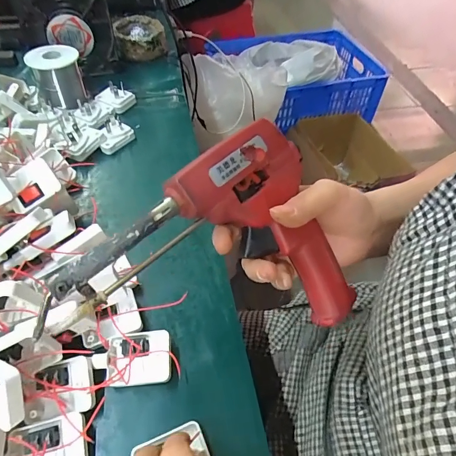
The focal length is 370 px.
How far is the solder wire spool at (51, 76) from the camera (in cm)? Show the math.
Edges: (56, 44), (55, 107)
Physical size ≈ 8.3 cm
Size in pixels = sqrt((56 - 55)^2 + (107 - 44)^2) = 63 px
Distance from the camera = focal length * physical size / size in pixels = 370 * 8.3 / 63 = 48.7 cm
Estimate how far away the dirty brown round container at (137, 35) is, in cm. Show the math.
Edges: (114, 38), (166, 38)
Physical size ≈ 8.5 cm
Size in pixels = 166 - 114 = 52 px
Distance from the camera = focal length * physical size / size in pixels = 370 * 8.5 / 52 = 60.5 cm
